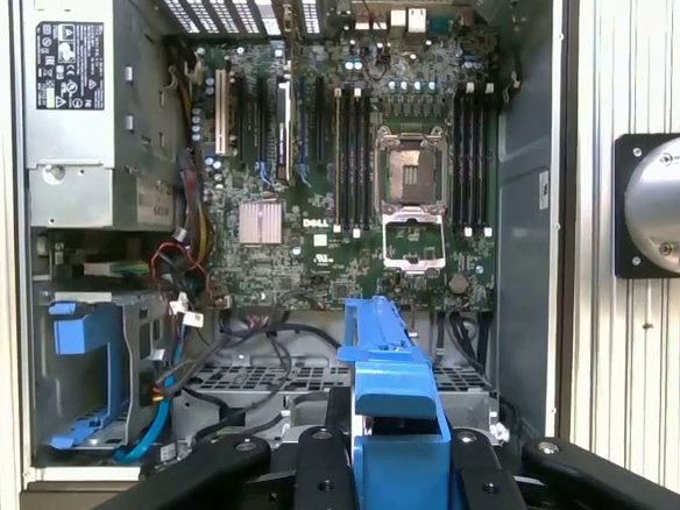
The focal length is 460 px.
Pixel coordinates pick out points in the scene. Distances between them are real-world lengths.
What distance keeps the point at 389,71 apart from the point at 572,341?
324 millimetres

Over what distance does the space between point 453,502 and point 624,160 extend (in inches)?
21.26

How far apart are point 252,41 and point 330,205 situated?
0.194 metres

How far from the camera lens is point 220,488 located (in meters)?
0.096

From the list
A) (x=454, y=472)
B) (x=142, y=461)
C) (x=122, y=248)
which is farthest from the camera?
(x=122, y=248)

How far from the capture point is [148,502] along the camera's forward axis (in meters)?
0.086

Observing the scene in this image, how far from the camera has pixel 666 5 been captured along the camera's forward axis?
51.9cm

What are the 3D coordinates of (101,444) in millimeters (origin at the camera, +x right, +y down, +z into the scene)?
(-190, 151, 363)

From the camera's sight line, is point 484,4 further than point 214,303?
No

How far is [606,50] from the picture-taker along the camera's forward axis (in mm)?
520

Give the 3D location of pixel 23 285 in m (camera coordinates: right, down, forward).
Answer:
(-0.240, 0.023, 0.348)

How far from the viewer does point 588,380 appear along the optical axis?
1.726ft

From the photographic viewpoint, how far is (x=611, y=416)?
0.525m

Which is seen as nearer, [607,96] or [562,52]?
[562,52]

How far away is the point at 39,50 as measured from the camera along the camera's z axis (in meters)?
0.345

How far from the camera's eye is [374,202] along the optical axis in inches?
19.47

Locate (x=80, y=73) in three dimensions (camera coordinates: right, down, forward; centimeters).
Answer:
(-19.4, -13.5, 34.6)

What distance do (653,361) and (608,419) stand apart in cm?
8.6

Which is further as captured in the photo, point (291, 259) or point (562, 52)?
point (291, 259)

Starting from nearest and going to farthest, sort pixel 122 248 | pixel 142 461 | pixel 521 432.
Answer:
1. pixel 142 461
2. pixel 521 432
3. pixel 122 248

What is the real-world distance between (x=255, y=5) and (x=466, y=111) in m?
0.236

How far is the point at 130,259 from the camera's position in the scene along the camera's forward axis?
45.7 cm

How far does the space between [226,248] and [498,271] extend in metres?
0.295
